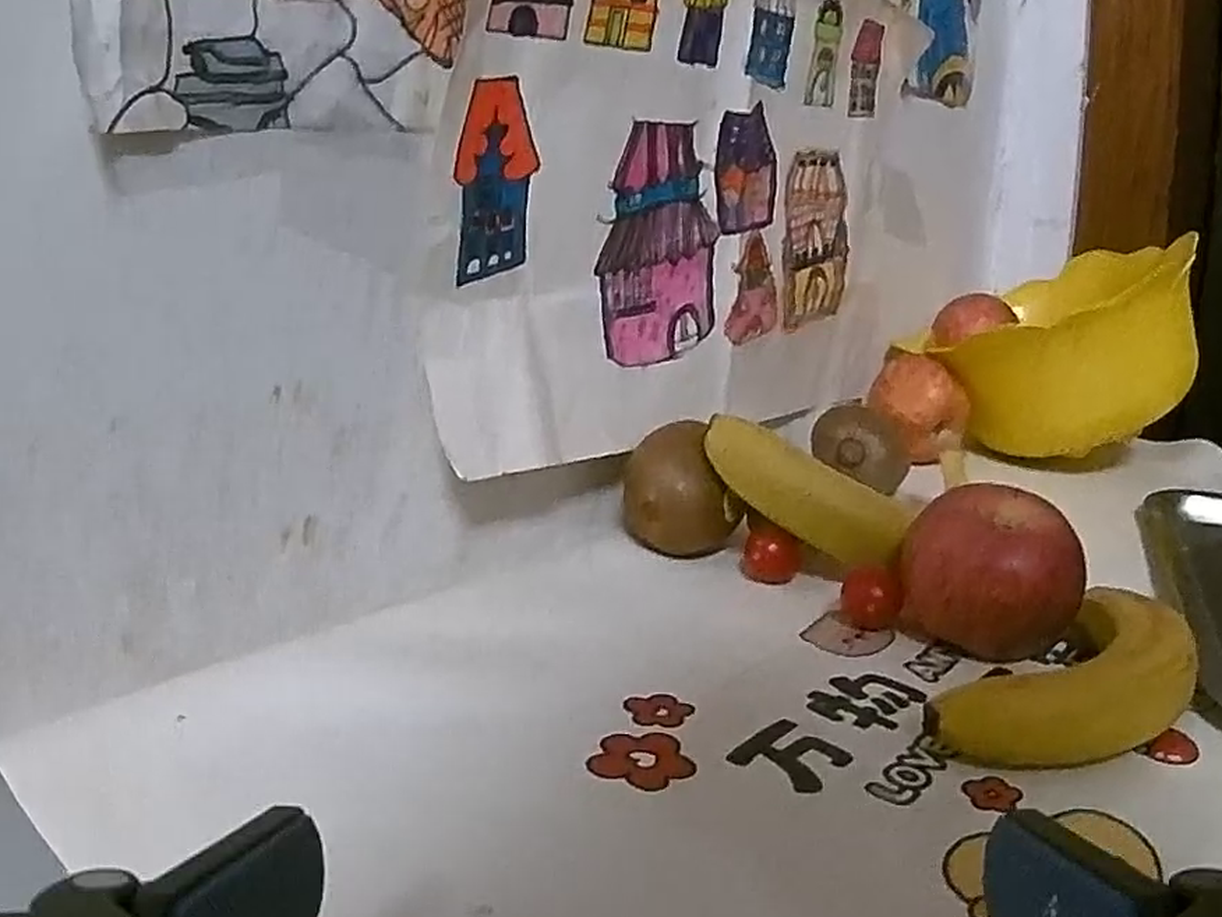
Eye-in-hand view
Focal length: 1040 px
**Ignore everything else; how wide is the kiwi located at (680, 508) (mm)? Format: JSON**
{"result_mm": 44}

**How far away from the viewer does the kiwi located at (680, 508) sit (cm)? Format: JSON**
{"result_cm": 43.8}

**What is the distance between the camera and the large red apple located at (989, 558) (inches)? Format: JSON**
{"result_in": 14.3}

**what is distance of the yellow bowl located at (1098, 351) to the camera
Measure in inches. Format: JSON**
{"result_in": 22.1}

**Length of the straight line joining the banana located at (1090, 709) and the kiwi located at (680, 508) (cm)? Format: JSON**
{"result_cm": 19.6}

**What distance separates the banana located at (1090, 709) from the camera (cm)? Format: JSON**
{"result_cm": 30.7}

